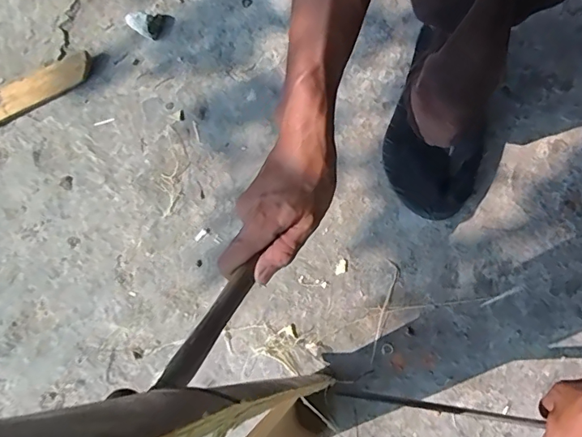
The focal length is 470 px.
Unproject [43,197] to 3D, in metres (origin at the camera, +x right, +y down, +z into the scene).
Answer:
(-0.325, -0.031, 0.699)

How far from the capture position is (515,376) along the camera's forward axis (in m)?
0.534

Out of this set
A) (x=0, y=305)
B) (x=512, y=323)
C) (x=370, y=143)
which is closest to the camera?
(x=512, y=323)

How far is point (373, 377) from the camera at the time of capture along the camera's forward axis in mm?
566

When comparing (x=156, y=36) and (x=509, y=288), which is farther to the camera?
(x=156, y=36)

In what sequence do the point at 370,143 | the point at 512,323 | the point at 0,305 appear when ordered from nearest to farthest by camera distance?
the point at 512,323 → the point at 370,143 → the point at 0,305

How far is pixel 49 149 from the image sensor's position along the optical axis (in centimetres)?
71.5

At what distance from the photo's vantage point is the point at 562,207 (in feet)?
1.835

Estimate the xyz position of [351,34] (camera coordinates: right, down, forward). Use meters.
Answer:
(0.052, -0.156, 0.385)

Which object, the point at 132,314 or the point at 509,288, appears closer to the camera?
the point at 509,288

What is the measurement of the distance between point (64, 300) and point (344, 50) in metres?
0.497

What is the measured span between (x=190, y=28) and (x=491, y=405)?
661 millimetres

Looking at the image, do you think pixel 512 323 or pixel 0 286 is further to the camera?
pixel 0 286

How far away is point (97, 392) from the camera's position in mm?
637

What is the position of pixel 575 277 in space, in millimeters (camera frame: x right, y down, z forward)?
(359, 76, 541)

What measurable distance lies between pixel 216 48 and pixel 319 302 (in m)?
0.398

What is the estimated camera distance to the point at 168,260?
64.9 cm

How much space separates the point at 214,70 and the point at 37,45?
26.9 centimetres

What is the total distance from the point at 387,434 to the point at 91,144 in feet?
1.796

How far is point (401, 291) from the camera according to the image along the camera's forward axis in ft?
1.908

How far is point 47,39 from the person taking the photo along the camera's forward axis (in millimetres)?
750

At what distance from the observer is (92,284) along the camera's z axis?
666 millimetres

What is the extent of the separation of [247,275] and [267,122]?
12.34 inches
